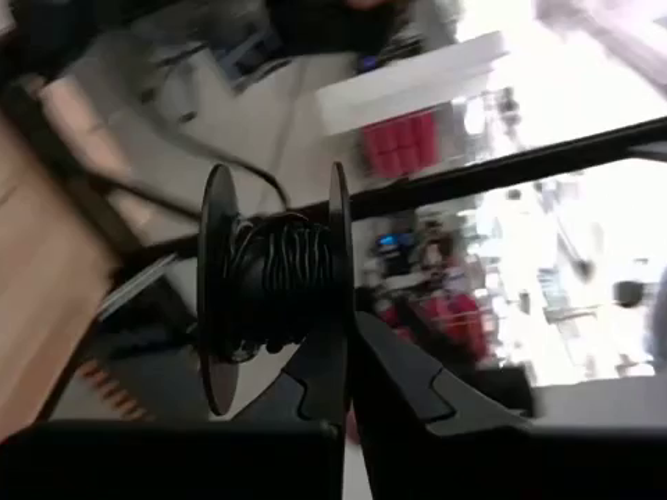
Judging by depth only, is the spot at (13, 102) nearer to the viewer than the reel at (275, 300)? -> no
